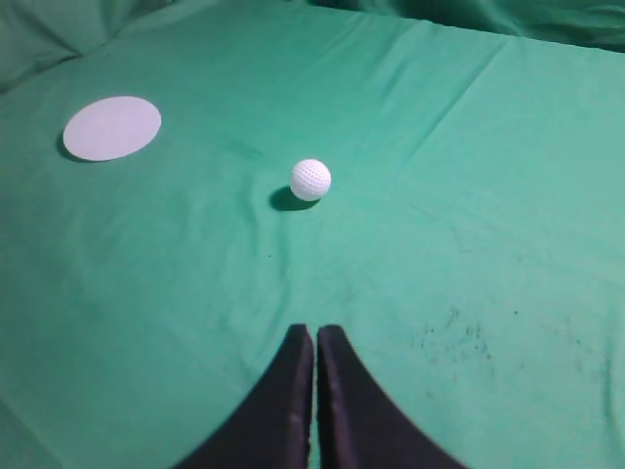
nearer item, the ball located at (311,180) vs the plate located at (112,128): The ball
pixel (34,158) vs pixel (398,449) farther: Pixel (34,158)
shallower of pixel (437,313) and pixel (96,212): Pixel (437,313)
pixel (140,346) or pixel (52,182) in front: Pixel (140,346)
